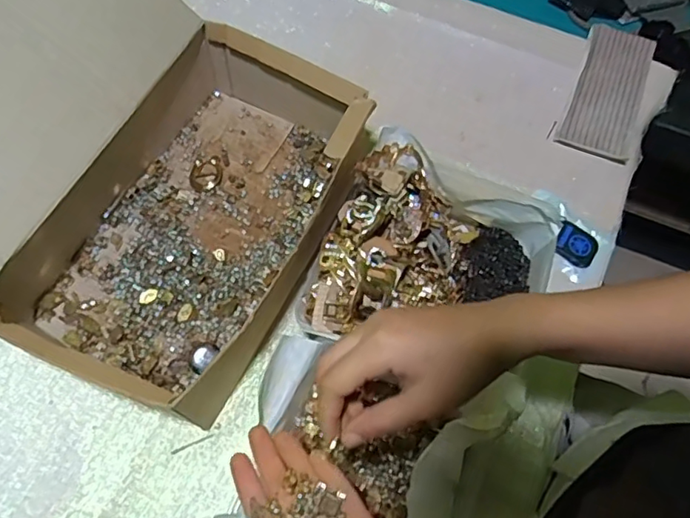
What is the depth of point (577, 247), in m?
0.588
